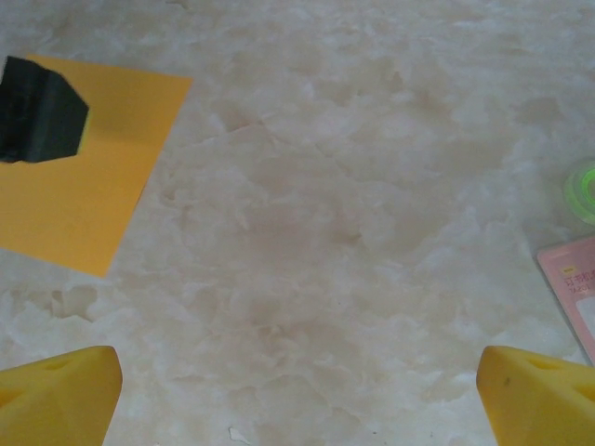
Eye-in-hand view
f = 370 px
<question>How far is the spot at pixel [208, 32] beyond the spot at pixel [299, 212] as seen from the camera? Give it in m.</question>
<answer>0.076 m.</answer>
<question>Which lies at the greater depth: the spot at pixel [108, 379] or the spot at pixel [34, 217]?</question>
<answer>The spot at pixel [34, 217].</answer>
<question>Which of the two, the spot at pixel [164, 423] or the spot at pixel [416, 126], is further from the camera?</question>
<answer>The spot at pixel [416, 126].</answer>
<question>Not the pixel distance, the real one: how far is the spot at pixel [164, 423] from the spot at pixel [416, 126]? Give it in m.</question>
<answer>0.287 m.</answer>
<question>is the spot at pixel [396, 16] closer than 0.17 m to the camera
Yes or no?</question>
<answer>No.</answer>
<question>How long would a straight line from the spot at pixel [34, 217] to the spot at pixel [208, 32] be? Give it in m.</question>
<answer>0.235 m.</answer>
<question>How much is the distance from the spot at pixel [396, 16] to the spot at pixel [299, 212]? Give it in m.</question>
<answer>0.211 m.</answer>
